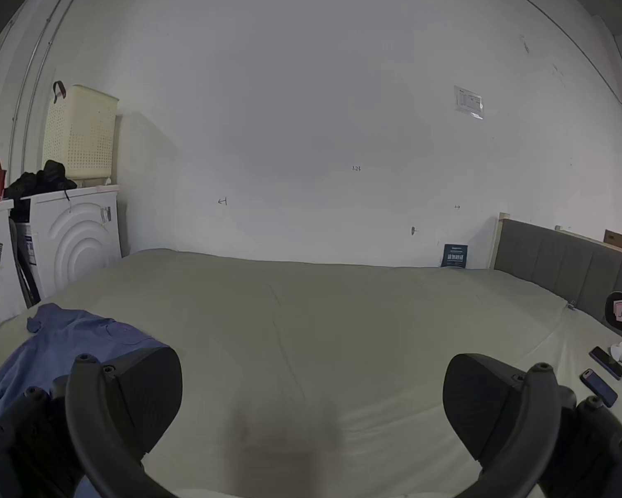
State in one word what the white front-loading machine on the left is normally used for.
Laundry
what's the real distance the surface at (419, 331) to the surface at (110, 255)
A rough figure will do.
137 cm
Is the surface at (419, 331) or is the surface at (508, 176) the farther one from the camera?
the surface at (508, 176)
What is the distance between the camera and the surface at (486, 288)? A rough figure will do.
82 cm
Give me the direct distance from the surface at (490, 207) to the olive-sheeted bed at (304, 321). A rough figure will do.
131 cm
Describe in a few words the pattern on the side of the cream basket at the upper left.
Grid of small holes
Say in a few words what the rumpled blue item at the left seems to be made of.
Soft fabric
